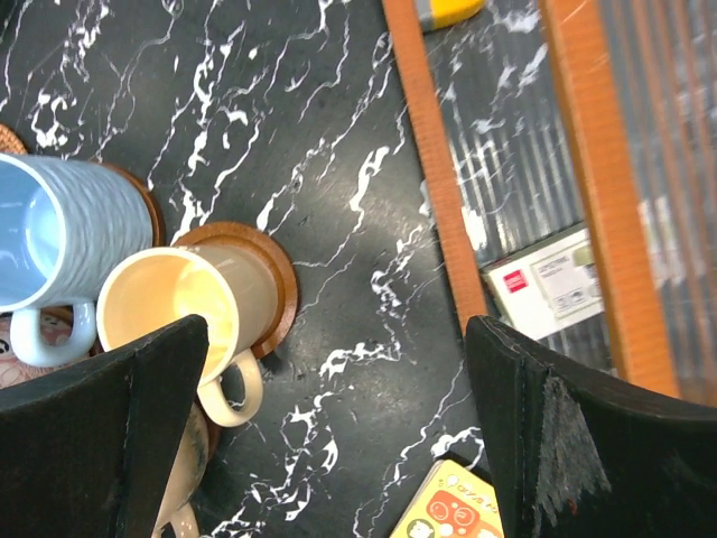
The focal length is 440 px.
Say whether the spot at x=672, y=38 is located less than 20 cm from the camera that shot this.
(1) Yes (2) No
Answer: 2
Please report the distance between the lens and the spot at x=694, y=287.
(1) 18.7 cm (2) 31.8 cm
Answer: 2
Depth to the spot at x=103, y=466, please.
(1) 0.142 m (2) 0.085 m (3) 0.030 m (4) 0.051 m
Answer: 2
